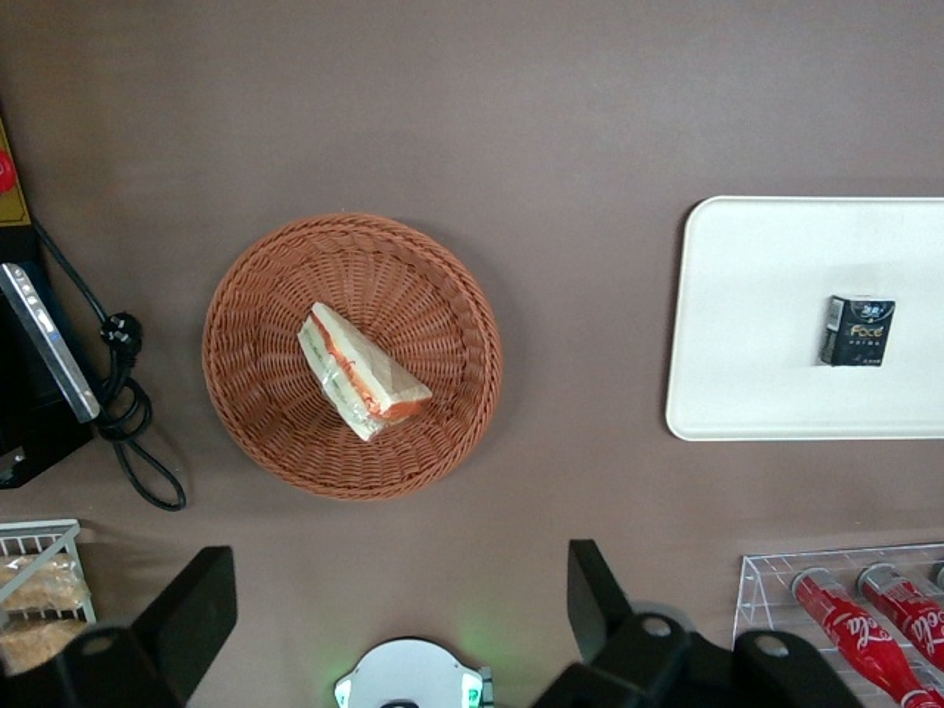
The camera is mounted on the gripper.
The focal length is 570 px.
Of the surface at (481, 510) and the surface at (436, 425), the surface at (436, 425) is higher.
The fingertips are 18 inches off the tabletop.
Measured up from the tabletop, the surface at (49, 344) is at 4 inches.
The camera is 23 inches above the tabletop.
